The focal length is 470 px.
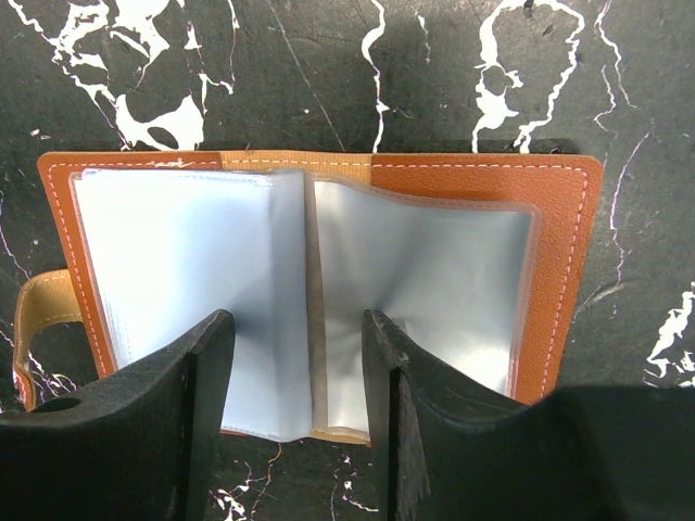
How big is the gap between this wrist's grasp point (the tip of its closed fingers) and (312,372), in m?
0.023

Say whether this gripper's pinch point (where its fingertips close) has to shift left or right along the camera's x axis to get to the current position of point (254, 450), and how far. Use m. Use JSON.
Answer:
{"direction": "left", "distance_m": 0.020}

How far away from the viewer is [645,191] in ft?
0.424

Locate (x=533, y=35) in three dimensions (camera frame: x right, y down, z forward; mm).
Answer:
(45, -55, 118)

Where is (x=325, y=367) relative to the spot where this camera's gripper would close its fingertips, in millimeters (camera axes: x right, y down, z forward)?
(9, 17, 11)

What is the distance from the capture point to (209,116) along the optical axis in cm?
13.4

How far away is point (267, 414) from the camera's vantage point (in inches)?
6.39

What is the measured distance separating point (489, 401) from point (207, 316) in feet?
0.281

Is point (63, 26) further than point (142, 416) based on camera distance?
Yes

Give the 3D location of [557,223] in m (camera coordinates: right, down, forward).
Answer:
(0.057, -0.010, 0.132)

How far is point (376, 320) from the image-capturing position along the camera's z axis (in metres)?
0.129

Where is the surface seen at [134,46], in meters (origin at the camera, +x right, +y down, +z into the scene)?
(-0.060, -0.060, 0.128)

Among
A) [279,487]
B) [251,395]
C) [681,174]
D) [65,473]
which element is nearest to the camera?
[65,473]

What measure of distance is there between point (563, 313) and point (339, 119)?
0.284 ft

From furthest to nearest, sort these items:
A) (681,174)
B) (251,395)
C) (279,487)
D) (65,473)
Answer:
(279,487) > (251,395) > (681,174) > (65,473)

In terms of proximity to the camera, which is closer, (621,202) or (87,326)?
(621,202)

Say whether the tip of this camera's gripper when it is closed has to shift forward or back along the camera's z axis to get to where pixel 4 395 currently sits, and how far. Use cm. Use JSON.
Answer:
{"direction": "forward", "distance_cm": 4.0}

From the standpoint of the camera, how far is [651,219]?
0.433ft

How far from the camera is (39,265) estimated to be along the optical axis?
0.526 feet

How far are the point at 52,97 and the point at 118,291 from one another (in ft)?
0.205

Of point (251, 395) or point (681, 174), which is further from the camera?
point (251, 395)

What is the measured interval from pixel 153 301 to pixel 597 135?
0.138 meters

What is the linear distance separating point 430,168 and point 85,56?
103 mm

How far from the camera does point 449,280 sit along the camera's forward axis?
0.140m

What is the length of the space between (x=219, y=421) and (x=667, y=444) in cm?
11.0

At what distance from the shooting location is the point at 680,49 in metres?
0.116

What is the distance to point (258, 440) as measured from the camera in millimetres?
181
